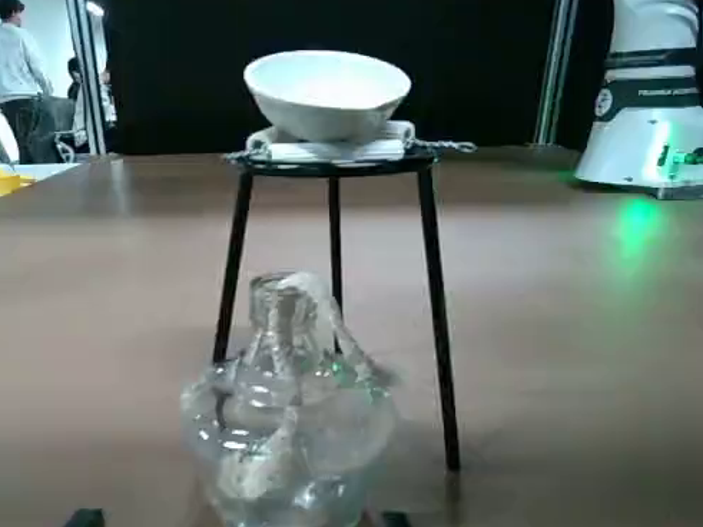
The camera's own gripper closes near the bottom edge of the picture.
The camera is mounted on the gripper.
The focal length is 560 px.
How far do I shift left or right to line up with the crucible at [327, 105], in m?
Just about 0.026 m right.
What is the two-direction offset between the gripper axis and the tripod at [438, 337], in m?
Move 0.073 m right and 0.045 m up.
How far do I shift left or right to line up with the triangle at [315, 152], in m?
Just about 0.022 m right.
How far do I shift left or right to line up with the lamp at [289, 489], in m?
Just about 0.013 m right.
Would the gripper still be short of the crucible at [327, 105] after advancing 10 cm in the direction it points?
no
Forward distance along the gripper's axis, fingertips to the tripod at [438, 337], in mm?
Roughly 76 mm ahead of the tips.
